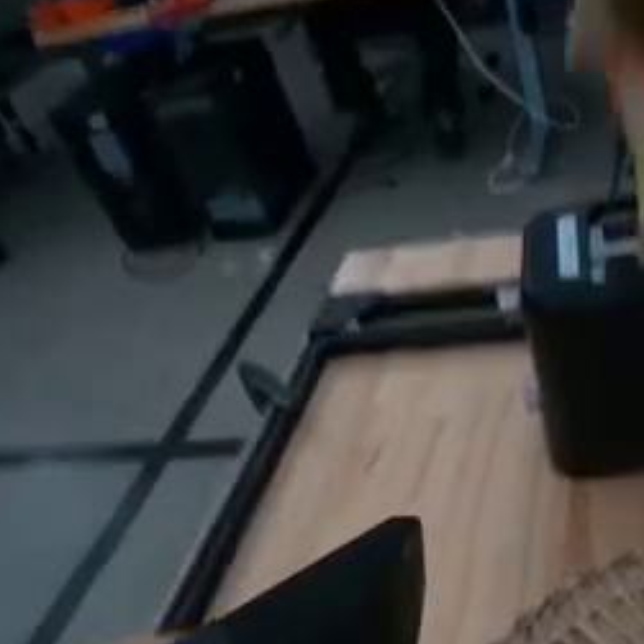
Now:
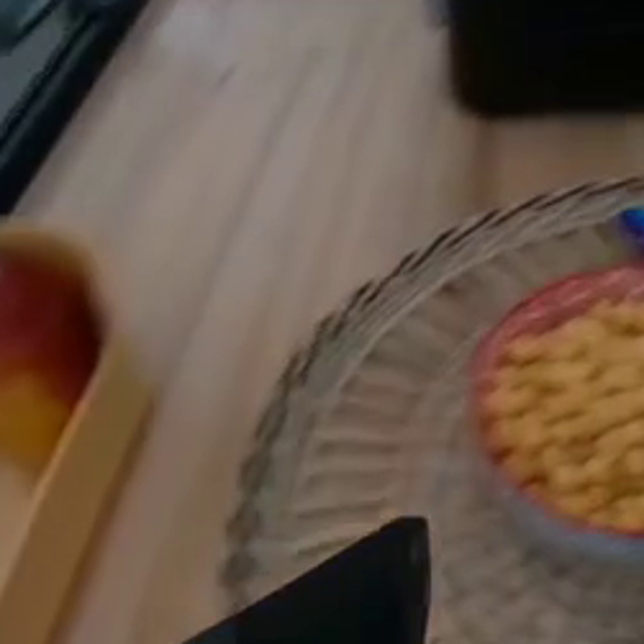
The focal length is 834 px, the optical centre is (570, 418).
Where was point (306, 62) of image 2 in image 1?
[435, 438]
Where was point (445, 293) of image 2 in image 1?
out of view
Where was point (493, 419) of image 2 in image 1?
out of view
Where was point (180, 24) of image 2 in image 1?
[338, 410]
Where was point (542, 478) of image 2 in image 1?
out of view
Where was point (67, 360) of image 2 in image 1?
out of view
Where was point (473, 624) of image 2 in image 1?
out of view
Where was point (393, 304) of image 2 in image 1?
out of view
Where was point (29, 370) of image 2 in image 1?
out of view
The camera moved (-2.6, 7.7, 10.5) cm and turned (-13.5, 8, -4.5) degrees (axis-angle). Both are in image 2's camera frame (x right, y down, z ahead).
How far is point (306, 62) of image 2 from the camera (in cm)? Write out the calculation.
Match in image 1: (435, 438)
Lens distortion: small
Corrected for the turn = (435, 438) rotated by (13.5, -8, 4.5) degrees = (313, 220)
Disparity in y = 220 − 62 = 158 px
Pixels from centre = 220 − 418 = -198 px
Depth = (focal length × move down − pixels from centre × move ahead) / disparity = (834 × 7.7 − (-198) × 10.5) / 158 = (6421.8 − (-2079)) / 158 = 8500.8 / 158 = 53.8 cm
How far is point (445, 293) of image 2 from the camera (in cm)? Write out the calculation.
Match in image 1: out of view, so can't triangulate
Estimated depth ≈ 40.8 cm
